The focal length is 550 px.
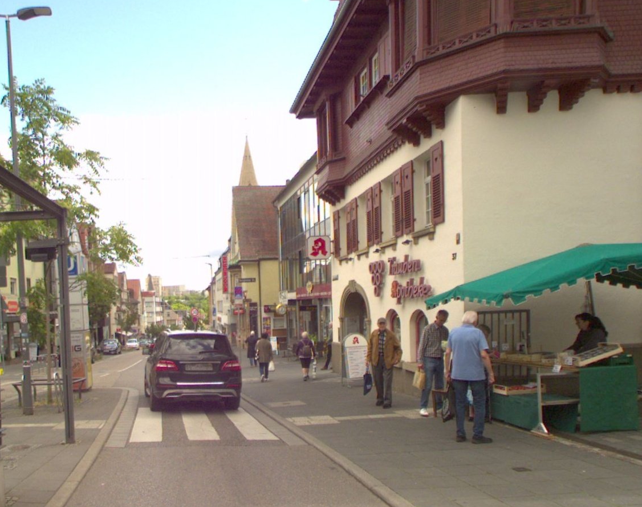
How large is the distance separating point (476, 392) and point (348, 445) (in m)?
1.84

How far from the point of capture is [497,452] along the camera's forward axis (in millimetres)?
7247

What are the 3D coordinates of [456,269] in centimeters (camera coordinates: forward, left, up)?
(1114, -235, -35)

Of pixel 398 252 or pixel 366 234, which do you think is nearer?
pixel 398 252

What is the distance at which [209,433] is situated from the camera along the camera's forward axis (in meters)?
8.38

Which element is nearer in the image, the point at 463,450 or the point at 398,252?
the point at 463,450

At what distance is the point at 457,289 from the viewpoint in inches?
359

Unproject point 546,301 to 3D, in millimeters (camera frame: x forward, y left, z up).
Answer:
(11162, -3864, -922)

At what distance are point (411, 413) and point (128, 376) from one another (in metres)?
14.1

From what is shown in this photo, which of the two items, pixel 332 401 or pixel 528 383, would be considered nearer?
pixel 528 383

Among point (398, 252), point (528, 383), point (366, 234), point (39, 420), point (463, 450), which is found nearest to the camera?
point (463, 450)

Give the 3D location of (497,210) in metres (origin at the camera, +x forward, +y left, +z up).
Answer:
(11.10, -2.96, 0.68)

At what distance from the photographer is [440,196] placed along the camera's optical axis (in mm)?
11660

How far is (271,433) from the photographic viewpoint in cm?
872

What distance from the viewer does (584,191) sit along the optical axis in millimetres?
11482

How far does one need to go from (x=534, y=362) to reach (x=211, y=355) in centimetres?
548

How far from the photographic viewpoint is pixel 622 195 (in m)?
11.6

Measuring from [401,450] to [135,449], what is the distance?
3543 mm

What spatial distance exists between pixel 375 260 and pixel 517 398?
23.3ft

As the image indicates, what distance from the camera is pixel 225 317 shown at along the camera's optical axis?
64.0 metres

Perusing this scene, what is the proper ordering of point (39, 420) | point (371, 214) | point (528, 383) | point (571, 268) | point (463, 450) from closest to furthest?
point (463, 450)
point (571, 268)
point (39, 420)
point (528, 383)
point (371, 214)

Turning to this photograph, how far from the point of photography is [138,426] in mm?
8926

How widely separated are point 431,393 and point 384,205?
20.0ft
